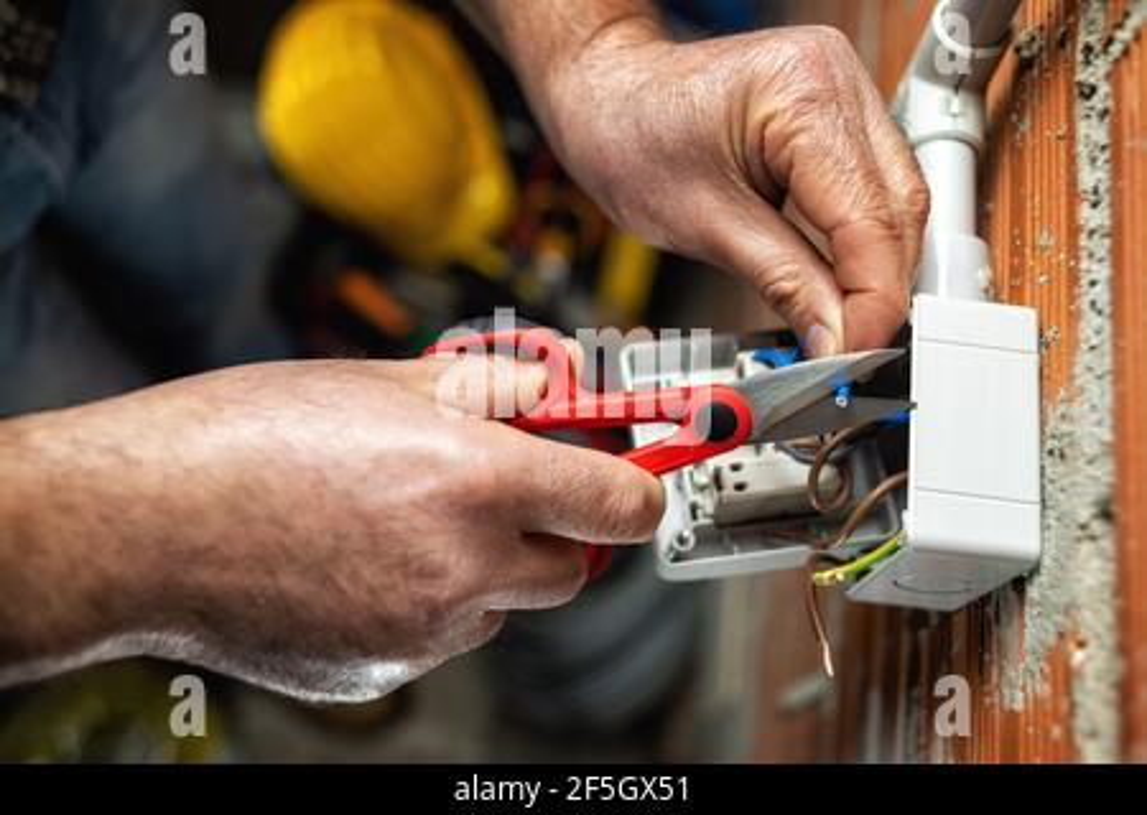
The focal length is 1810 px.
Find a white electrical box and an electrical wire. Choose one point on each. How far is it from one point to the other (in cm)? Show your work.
White electrical box: pixel (967, 457), depth: about 48.8 cm
Electrical wire: pixel (842, 533), depth: about 53.1 cm
Difference in the image plane: about 3.6 cm
Depth difference = 53.1 - 48.8 = 4.3 cm
Distance = sqrt(difference in the image plane^2 + depth difference^2) = sqrt(3.6^2 + 4.3^2) = 5.6 cm
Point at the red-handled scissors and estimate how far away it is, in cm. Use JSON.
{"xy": [689, 406], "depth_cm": 50.3}
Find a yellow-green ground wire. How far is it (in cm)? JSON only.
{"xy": [857, 564], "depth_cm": 52.0}
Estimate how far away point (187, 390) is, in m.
0.496
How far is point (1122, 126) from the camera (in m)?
0.468
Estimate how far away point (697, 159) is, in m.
0.577
